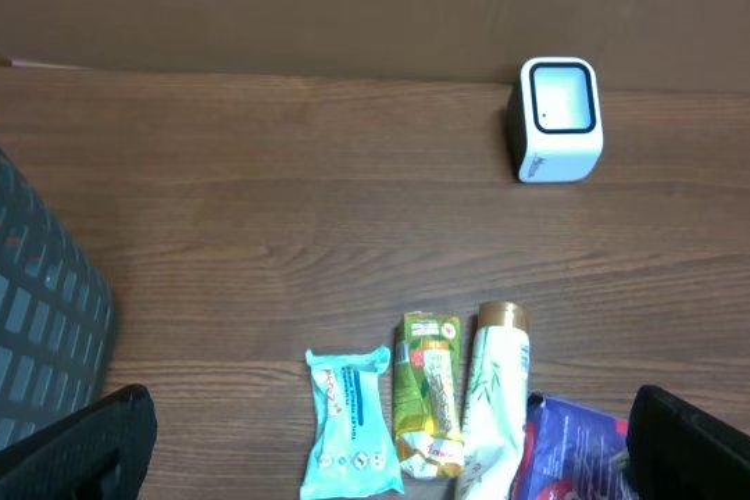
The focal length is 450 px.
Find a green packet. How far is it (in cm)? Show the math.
Location: (429, 334)
Edges: (394, 396), (454, 395)
Apparent size = √((454 − 394)² + (396 − 395)²) = 60 px
Actual size ≈ 5.3 cm
Distance from the camera = focal length × actual size / apparent size = 450 × 5.3 / 60 = 39.8 cm
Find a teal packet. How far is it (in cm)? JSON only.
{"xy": [352, 471], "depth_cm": 36.6}
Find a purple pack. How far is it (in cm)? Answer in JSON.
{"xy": [568, 471], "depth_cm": 34.9}
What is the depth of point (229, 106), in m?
0.557
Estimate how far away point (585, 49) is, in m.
0.565
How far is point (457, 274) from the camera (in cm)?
47.8
